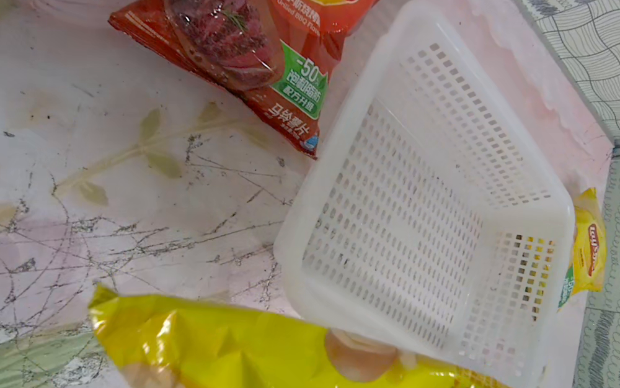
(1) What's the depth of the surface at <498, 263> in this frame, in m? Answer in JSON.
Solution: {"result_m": 0.512}
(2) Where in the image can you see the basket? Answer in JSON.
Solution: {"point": [408, 210]}
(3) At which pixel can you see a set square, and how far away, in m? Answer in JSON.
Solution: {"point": null, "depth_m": null}
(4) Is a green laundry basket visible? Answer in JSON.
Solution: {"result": false}
